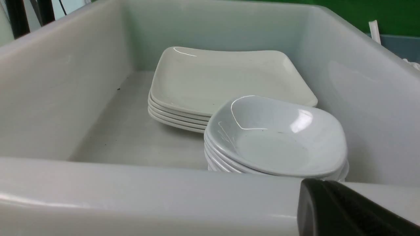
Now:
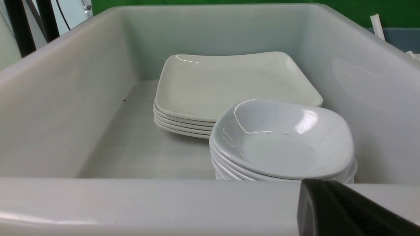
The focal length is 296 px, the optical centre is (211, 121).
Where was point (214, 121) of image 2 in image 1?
[209, 115]
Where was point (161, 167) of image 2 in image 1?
[153, 159]
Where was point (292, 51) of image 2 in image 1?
[289, 51]
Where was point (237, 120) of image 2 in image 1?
[233, 115]
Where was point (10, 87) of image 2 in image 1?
[4, 67]
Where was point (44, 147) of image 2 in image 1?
[35, 130]
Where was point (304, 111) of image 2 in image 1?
[300, 111]
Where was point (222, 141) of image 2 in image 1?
[218, 135]
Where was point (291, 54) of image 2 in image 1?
[289, 54]
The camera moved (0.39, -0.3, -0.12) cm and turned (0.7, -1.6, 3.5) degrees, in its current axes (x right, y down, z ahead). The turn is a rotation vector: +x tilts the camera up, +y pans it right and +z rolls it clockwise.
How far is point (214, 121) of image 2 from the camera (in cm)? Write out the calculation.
Same point in image 1: (209, 115)
Lens distortion: small
Without the rotation = (209, 115) rotated by (-0.7, 1.6, -3.5) degrees = (217, 118)
Disparity in x = 217 - 214 = 3 px, too small to triangulate
Depth by eye ~ 37.9 cm
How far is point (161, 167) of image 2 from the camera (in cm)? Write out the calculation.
Same point in image 1: (153, 159)
Lens distortion: small
Without the rotation = (153, 159) rotated by (-0.7, 1.6, -3.5) degrees = (164, 166)
Disparity in x = 164 - 161 = 3 px, too small to triangulate
Depth by eye ~ 37.6 cm
